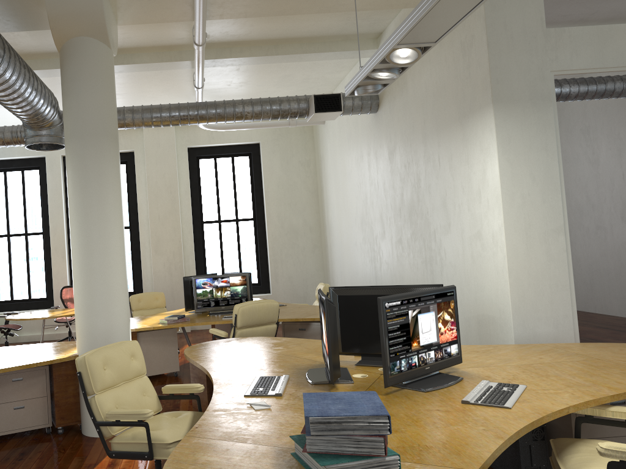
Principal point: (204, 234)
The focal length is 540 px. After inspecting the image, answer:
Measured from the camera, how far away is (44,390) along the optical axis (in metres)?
5.13

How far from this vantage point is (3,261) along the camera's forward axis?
55.6ft

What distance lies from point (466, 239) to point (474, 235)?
17 cm

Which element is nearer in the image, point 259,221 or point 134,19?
point 134,19

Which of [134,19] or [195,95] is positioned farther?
[195,95]

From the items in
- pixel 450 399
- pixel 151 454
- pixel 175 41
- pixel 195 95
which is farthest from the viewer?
pixel 195 95

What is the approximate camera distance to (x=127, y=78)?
8.51m

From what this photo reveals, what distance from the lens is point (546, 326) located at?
476cm

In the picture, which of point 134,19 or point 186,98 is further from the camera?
point 186,98

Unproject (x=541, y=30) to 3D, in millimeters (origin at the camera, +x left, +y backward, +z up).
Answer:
(-3023, -4860, 1828)

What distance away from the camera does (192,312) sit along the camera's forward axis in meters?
8.07

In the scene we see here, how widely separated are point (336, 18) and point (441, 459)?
5943 mm

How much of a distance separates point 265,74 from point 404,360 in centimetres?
656

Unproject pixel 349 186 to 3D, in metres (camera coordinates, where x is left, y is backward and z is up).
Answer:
(-2.50, -9.34, 0.83)

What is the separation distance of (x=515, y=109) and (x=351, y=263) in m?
5.02

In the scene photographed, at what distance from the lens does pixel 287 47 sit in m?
7.53

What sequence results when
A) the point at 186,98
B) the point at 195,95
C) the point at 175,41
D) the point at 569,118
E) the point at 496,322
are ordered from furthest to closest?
1. the point at 569,118
2. the point at 186,98
3. the point at 195,95
4. the point at 175,41
5. the point at 496,322

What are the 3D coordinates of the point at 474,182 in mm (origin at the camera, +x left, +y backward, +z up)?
(-2600, -5222, 503)

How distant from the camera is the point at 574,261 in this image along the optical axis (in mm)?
10636

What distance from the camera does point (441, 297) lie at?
3.40 metres

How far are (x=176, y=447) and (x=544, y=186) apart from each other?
4166mm

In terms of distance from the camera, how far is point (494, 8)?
4859mm

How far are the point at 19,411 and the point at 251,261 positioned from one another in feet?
49.6
